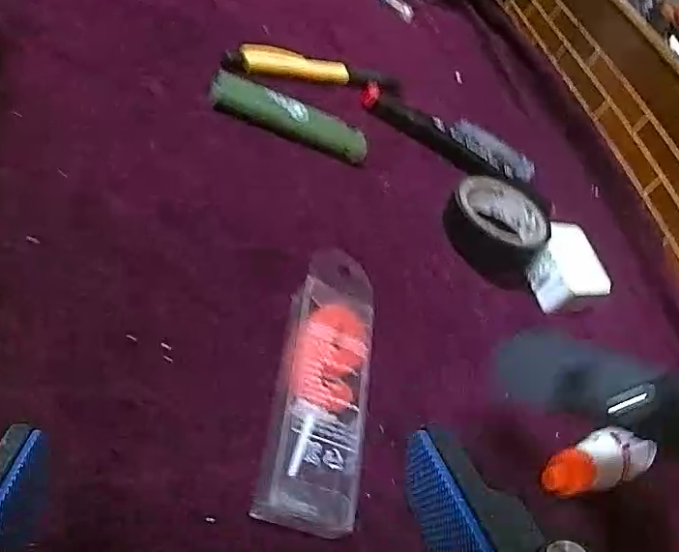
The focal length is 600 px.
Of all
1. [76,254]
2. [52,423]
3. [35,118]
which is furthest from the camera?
[35,118]

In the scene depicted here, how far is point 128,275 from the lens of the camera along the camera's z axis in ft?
0.612

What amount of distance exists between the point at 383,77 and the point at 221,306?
210mm

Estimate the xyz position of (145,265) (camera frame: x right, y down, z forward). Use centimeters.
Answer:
(-6.5, -0.4, 19.2)

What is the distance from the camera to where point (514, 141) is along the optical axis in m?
0.426

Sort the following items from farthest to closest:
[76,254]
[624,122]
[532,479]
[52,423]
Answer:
1. [624,122]
2. [532,479]
3. [76,254]
4. [52,423]

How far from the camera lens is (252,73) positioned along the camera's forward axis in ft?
0.965

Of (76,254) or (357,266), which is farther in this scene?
(357,266)

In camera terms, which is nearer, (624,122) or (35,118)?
(35,118)

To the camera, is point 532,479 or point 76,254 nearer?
point 76,254

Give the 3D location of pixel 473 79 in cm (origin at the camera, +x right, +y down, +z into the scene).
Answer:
(11.2, -15.6, 45.4)

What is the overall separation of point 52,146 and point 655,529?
0.344 m

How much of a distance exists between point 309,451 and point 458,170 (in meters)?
0.220

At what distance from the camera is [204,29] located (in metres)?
0.298

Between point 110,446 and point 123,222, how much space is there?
8.2 centimetres

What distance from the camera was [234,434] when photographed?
175 millimetres

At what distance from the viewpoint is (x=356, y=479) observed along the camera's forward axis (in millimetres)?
184

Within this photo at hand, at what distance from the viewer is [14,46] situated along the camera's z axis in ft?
0.713

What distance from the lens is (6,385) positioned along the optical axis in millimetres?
143

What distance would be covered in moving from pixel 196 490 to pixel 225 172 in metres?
0.133

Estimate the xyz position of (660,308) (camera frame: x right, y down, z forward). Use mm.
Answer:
(249, 24, 408)

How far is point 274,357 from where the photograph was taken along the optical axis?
0.657 feet

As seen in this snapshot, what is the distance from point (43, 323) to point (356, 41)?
30.1 cm
